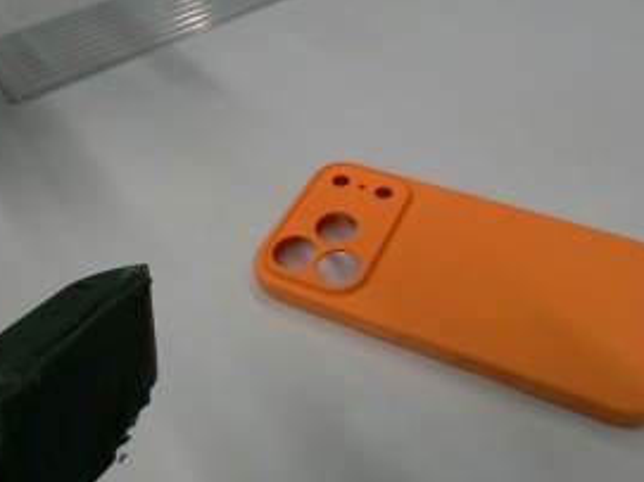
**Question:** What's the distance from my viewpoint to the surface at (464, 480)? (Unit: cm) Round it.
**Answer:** 15 cm

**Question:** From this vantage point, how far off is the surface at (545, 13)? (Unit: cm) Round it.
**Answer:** 34 cm

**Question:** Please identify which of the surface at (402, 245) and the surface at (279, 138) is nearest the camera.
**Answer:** the surface at (402, 245)

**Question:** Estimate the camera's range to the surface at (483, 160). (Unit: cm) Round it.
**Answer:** 25 cm

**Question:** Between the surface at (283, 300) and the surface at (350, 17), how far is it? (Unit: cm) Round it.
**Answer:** 24 cm

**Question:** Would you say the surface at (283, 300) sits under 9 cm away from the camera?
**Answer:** no

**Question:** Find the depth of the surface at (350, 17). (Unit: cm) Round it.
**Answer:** 36 cm

